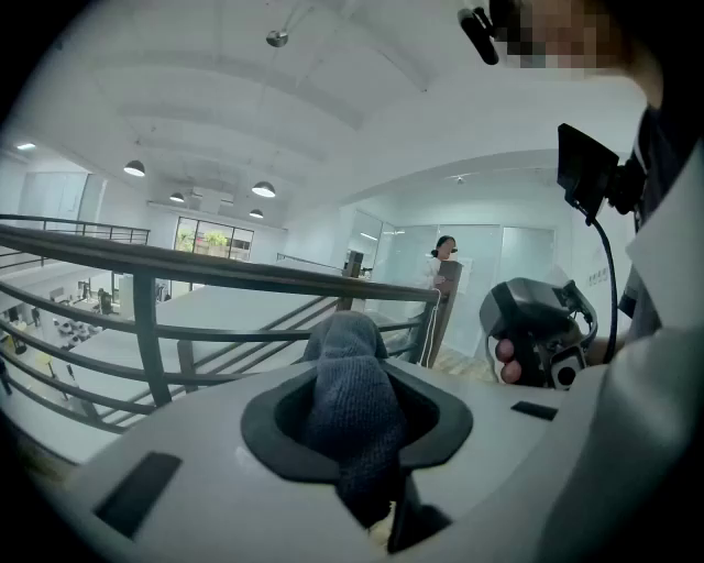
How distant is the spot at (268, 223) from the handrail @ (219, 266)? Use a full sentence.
The vector from the handrail @ (219, 266) to the spot at (268, 223) has a length of 695.9 centimetres.

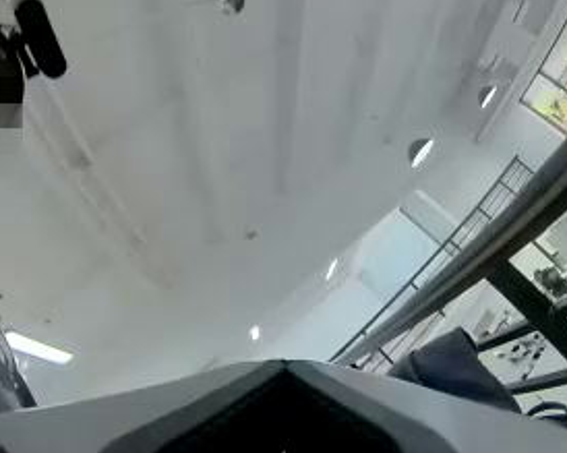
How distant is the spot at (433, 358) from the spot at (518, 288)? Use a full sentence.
The vector from the spot at (518, 288) to the spot at (433, 358) has a length of 61.5 centimetres.

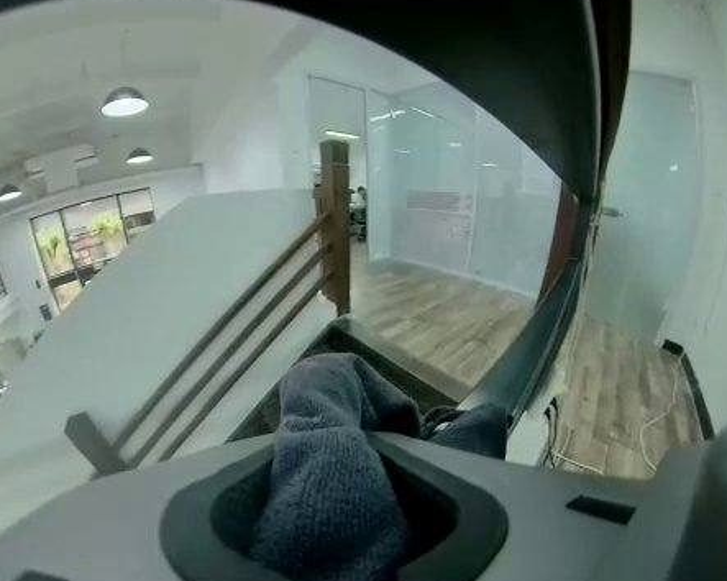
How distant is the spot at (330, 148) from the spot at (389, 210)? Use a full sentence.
The vector from the spot at (389, 210) to the spot at (330, 148) has a length of 229.4 centimetres.

